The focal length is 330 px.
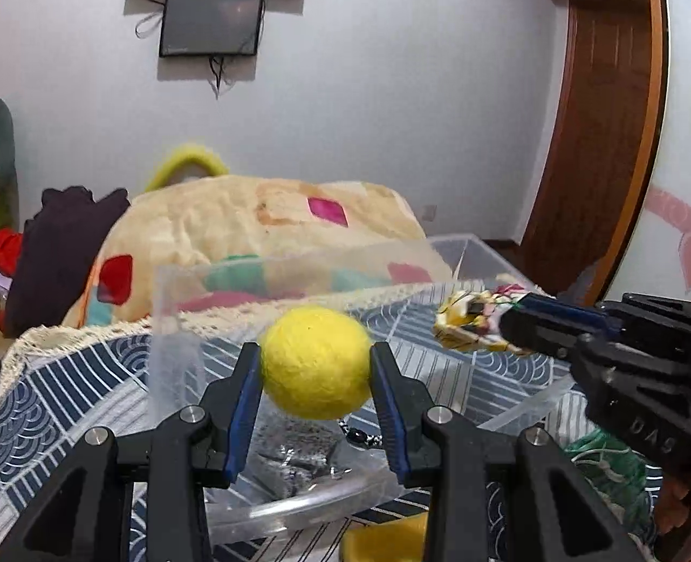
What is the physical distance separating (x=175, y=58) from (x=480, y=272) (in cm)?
137.9

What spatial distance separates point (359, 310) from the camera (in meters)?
0.291

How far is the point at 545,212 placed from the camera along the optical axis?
1.944 metres

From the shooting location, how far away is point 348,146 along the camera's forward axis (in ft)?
4.854

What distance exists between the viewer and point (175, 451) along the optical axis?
6.0 centimetres

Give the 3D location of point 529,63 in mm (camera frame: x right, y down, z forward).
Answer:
(1195, -1330, 1512)

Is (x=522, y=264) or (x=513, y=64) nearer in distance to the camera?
(x=513, y=64)

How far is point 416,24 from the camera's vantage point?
3.990 feet

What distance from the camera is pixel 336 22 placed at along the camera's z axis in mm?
1118

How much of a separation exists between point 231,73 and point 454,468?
1.456 m

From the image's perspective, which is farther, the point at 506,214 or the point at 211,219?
the point at 506,214

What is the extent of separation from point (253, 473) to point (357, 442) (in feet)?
0.214

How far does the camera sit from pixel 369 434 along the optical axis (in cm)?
19.3

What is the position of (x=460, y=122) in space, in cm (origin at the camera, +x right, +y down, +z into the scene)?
(64.9, -85.7, 160.2)

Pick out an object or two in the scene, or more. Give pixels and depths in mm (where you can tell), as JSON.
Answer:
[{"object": "scrunchie", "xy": [471, 321], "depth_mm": 160}, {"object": "yellow felt ball", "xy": [316, 363], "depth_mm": 105}, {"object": "yellow sponge", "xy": [385, 549], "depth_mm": 109}, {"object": "blue-and-white patterned cloth", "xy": [64, 384], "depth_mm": 174}, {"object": "clear plastic box", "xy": [188, 330]}]

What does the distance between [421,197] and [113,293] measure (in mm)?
1638

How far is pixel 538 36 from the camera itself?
4.655 feet

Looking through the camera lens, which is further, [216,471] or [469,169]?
[469,169]
